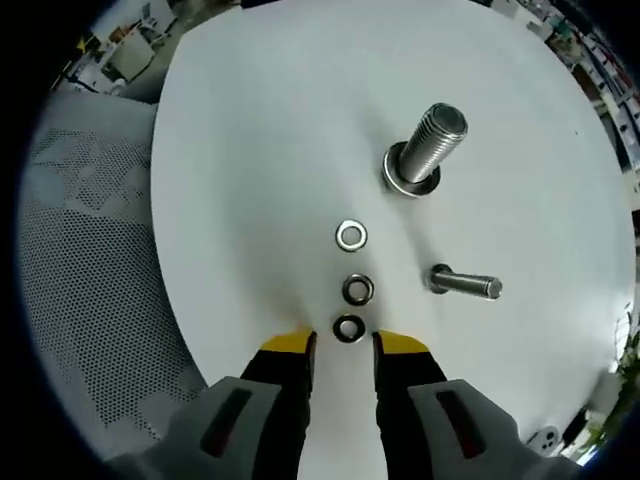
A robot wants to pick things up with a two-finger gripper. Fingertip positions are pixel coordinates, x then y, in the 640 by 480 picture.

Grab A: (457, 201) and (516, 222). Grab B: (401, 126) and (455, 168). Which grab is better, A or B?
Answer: B

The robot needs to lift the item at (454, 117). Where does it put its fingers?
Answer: [[373, 121], [470, 185]]

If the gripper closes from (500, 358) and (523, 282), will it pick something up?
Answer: No

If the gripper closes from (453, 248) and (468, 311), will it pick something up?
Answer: Yes

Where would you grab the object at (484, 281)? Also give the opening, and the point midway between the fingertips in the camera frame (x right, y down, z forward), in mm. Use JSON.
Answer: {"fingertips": [[449, 317], [470, 248]], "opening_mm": 38, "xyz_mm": [65, 22, 96]}

